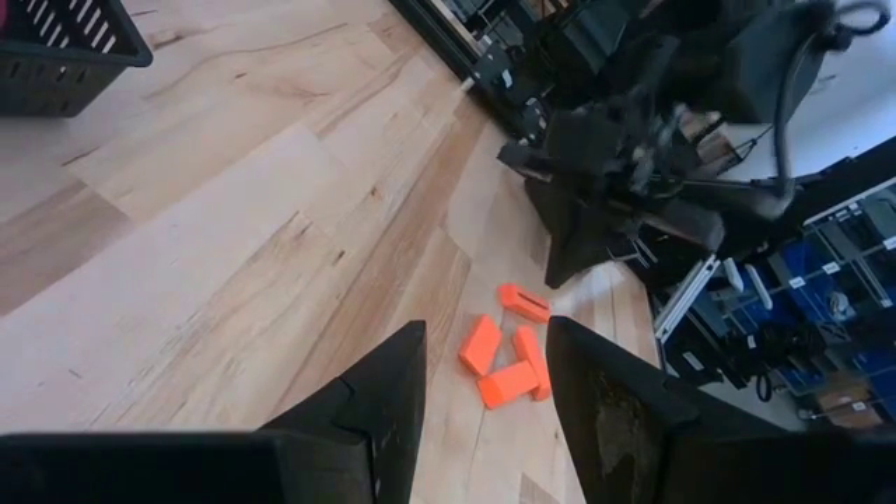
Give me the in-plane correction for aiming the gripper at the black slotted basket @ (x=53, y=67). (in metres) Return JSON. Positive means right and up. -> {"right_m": -0.160, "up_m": 0.065}
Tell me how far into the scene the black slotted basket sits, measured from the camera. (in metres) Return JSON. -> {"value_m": 0.169}
